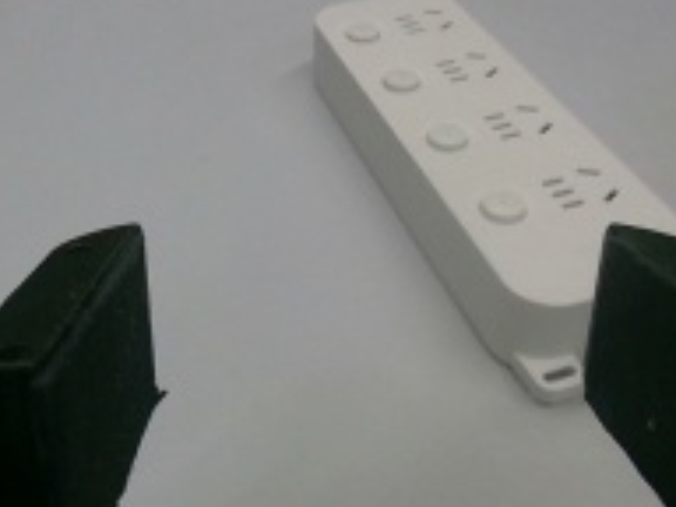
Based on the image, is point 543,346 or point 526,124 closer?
point 543,346

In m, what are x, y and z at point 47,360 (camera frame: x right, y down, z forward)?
(-0.029, 0.011, 0.075)

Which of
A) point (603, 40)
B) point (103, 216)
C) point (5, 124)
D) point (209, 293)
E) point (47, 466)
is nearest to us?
point (47, 466)

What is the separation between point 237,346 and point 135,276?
0.157 m

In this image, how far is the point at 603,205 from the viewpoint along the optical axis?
257mm

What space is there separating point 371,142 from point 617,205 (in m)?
0.101

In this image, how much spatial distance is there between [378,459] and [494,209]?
0.090 meters

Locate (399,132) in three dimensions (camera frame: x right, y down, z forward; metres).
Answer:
(0.023, -0.045, 0.289)

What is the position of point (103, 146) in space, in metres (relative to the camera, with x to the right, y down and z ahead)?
(-0.104, -0.047, 0.341)

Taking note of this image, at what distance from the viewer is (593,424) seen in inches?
9.05

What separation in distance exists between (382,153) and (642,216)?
100mm

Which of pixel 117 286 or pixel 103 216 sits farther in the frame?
pixel 103 216

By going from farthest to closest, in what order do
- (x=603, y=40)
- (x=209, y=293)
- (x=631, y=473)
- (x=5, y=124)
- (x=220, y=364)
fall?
(x=603, y=40)
(x=5, y=124)
(x=209, y=293)
(x=220, y=364)
(x=631, y=473)

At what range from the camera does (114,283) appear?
9.2 centimetres

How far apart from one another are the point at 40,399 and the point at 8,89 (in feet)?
1.145

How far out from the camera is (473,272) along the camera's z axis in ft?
0.815

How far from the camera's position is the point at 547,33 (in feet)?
1.330

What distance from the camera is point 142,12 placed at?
43.4 cm

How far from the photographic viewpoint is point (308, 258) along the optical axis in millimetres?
286

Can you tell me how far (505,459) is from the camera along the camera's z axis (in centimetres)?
22.1

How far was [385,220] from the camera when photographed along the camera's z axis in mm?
301

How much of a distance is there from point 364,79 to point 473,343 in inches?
4.82
